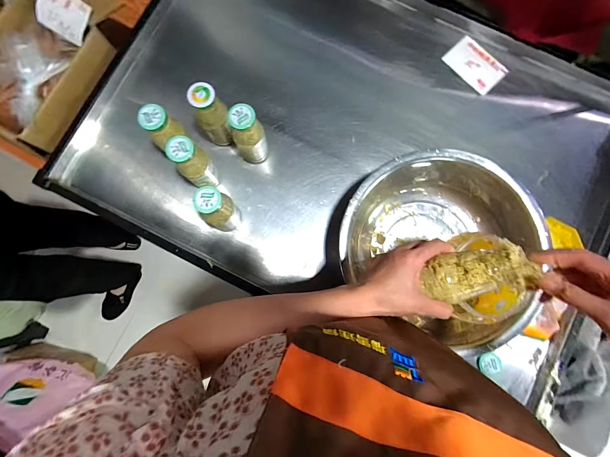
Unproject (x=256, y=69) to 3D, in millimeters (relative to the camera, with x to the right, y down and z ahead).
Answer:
(-136, -441, 825)

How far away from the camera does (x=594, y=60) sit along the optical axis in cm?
66.5

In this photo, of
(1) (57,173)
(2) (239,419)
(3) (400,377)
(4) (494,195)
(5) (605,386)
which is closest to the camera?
(2) (239,419)

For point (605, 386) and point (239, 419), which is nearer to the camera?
point (239, 419)

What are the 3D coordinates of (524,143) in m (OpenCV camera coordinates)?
(0.524, -0.202, 0.711)

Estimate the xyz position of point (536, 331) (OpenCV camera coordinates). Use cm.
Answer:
(49.5, 22.0, 63.5)

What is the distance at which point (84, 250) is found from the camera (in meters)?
1.407

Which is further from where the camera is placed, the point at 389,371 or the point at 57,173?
the point at 57,173

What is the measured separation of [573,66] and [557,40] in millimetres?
72

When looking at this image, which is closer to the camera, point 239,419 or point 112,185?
point 239,419

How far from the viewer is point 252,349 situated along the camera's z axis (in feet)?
0.891

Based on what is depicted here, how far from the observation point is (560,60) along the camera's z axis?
71.1 centimetres

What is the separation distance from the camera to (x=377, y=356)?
220 millimetres

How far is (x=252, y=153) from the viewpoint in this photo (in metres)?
0.638

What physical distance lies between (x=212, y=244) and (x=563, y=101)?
2.902ft

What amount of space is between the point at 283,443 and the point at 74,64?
34.28 inches

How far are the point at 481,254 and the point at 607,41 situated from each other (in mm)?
662

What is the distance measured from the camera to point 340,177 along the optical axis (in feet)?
2.295

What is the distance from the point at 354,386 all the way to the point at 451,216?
605 mm

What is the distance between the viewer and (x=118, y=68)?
704 millimetres

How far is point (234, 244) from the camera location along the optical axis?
68.0cm

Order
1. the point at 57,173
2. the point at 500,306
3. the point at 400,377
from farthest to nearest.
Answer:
1. the point at 57,173
2. the point at 500,306
3. the point at 400,377

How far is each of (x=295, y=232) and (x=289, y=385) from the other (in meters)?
0.533
